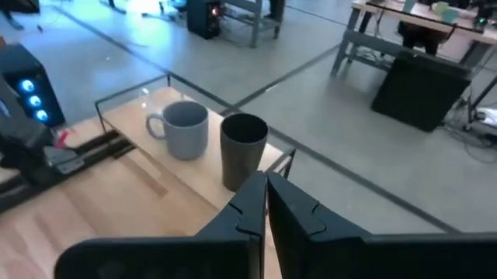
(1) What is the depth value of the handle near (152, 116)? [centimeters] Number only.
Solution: 54.2
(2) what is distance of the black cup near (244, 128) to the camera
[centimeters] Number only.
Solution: 43.4
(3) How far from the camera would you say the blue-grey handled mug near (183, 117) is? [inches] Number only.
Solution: 20.0
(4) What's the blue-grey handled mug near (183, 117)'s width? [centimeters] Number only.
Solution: 11.1
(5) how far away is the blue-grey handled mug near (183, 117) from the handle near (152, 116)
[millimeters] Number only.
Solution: 82
